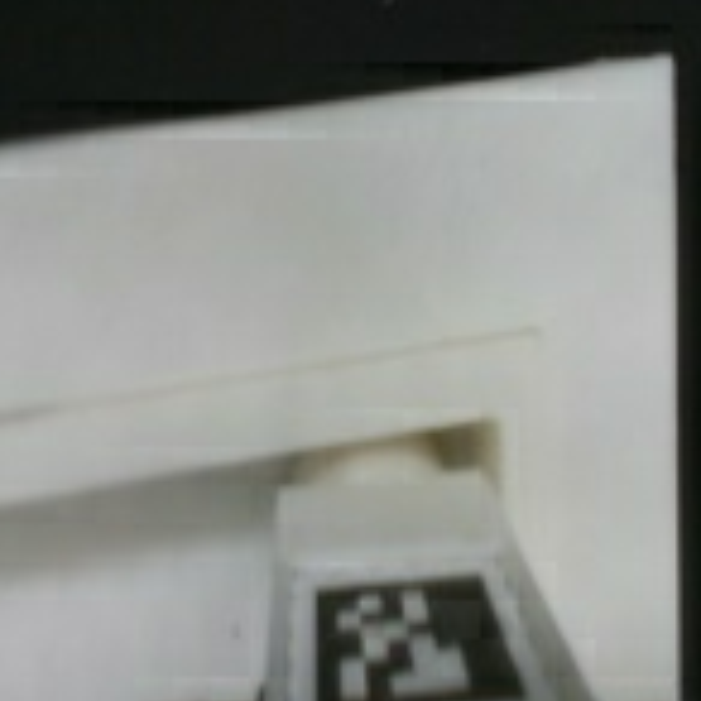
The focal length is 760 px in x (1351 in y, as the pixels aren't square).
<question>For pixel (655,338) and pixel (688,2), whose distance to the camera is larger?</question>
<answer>pixel (688,2)</answer>
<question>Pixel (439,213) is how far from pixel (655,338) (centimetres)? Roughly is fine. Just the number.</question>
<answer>3</answer>
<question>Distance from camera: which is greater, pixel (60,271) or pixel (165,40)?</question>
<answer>pixel (165,40)</answer>
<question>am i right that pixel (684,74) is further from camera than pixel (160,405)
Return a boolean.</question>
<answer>True</answer>
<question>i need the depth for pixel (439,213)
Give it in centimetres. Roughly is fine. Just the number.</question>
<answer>11</answer>
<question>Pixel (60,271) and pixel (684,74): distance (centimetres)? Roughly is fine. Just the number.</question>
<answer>11</answer>
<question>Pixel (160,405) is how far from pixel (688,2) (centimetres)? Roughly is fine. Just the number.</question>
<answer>10</answer>
